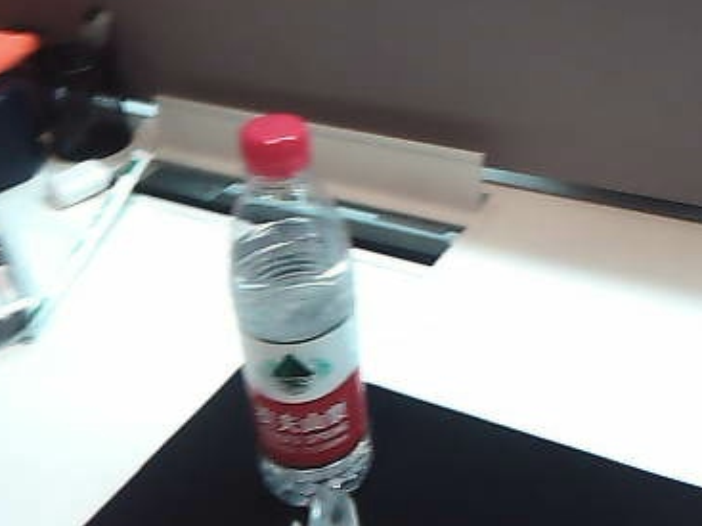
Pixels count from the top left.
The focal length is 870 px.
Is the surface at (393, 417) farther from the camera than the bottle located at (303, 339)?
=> Yes.
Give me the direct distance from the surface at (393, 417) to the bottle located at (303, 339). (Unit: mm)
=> 144 millimeters.
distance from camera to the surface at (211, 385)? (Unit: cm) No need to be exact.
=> 60 centimeters.
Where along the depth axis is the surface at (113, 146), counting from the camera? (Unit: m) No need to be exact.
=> 0.92 meters.
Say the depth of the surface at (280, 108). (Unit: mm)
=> 857 millimeters.
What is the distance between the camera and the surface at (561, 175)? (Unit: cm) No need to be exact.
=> 73 centimeters.
